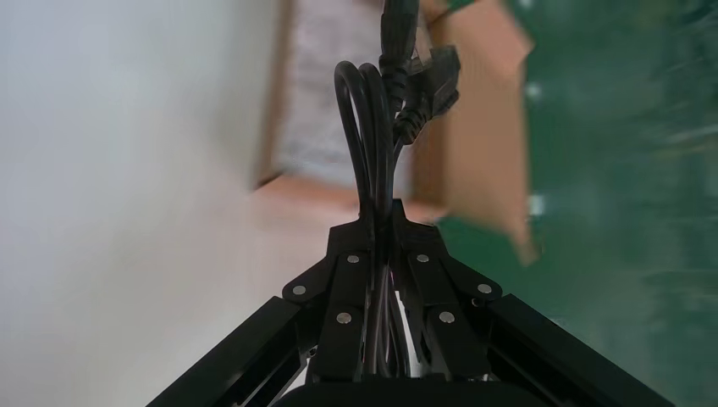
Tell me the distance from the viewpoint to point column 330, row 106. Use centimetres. 30.9 cm.
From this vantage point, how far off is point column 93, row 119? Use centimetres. Depth: 23.9 cm.
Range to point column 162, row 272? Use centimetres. Point column 162, row 272 sits about 25.2 cm away.
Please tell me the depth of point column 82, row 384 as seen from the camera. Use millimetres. Looks like 221 mm.
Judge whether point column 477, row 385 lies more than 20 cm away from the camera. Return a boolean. false
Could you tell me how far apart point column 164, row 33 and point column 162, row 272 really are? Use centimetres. Roughly 17.5 cm.
